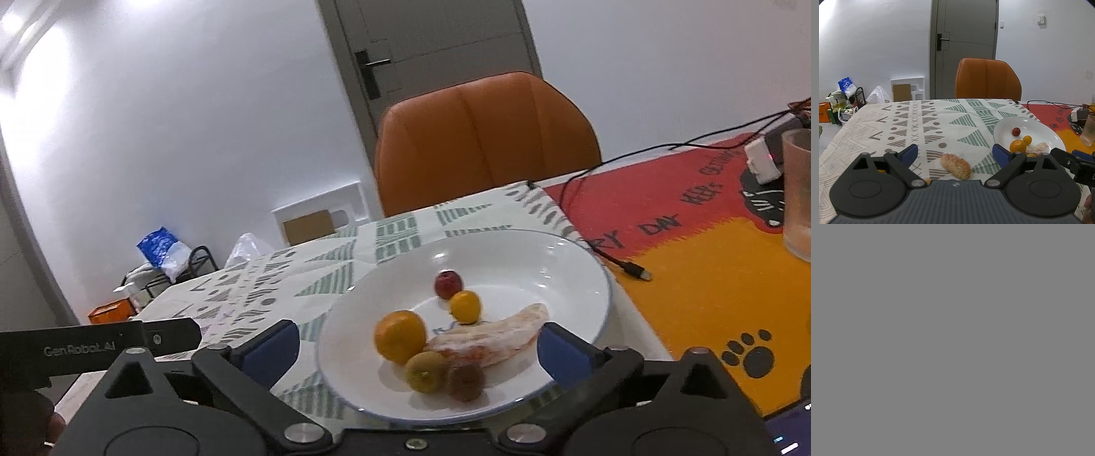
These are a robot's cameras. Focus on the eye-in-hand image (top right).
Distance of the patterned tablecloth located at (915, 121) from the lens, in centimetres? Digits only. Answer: 37.2
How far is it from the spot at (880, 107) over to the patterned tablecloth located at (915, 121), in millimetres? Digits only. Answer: 196
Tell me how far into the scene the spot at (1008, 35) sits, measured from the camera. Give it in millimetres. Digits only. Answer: 1216
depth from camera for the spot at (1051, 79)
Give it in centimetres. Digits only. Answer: 78.3
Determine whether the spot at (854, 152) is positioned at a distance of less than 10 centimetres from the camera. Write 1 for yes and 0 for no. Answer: 0
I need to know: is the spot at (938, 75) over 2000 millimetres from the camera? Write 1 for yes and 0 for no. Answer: 0
